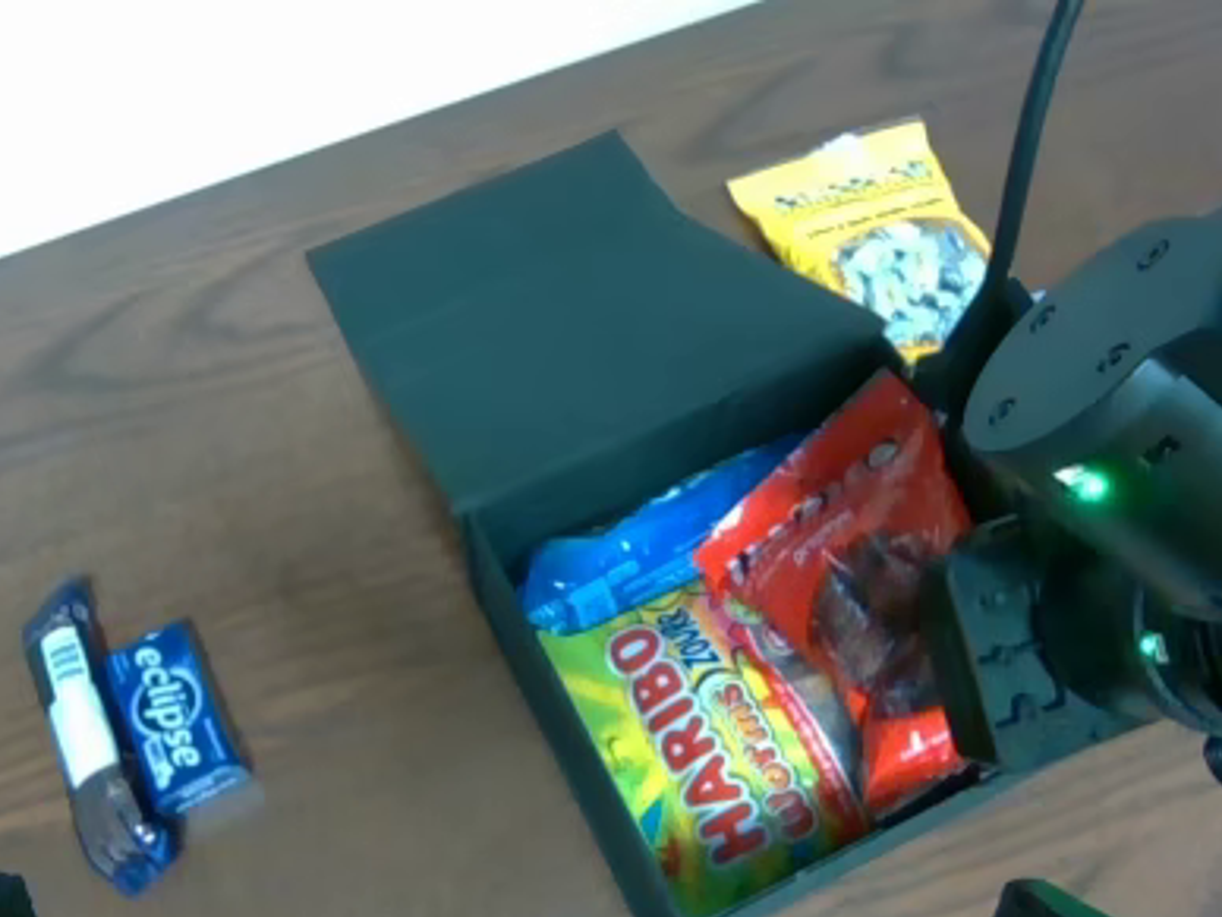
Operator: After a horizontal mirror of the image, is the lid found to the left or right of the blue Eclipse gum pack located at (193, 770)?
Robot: left
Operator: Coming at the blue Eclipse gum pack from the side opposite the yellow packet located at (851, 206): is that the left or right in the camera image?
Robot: left
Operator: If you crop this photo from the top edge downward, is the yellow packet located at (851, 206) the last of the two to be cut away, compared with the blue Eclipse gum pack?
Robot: no
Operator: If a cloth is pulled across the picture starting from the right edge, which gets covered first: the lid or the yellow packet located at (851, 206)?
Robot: the yellow packet
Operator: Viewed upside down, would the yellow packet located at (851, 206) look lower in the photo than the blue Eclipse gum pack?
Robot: yes
